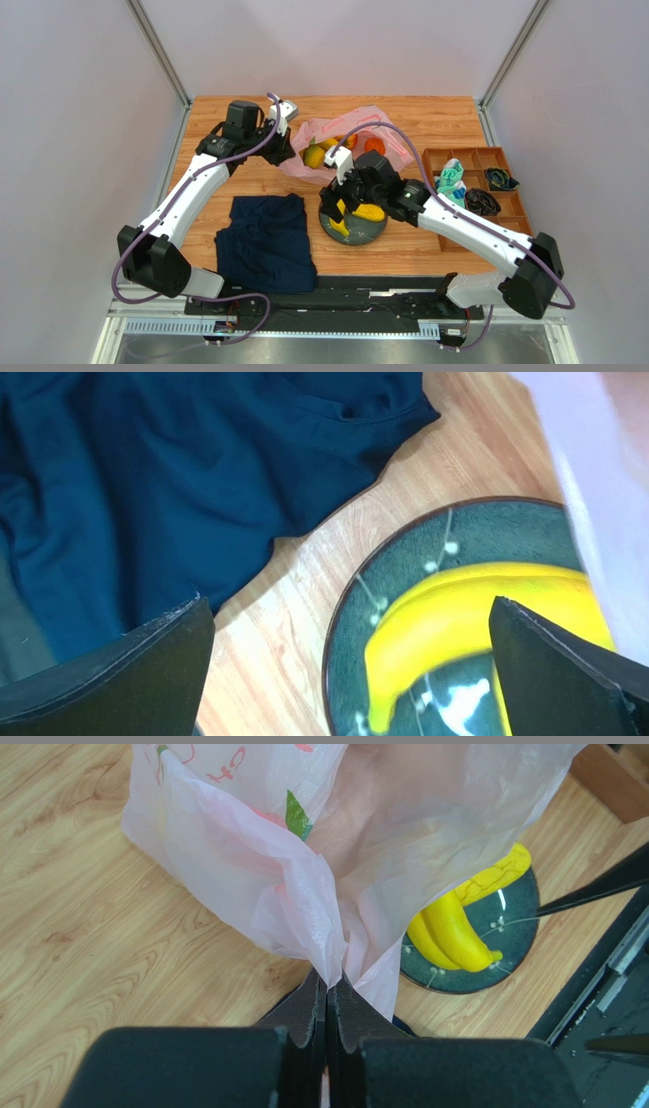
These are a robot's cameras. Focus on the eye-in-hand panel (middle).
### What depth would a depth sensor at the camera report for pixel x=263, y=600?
341 mm

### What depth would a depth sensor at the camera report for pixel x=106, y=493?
325 mm

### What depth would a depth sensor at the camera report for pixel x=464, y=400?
331 mm

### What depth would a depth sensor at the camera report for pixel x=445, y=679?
308 mm

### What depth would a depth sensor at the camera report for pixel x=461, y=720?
305 mm

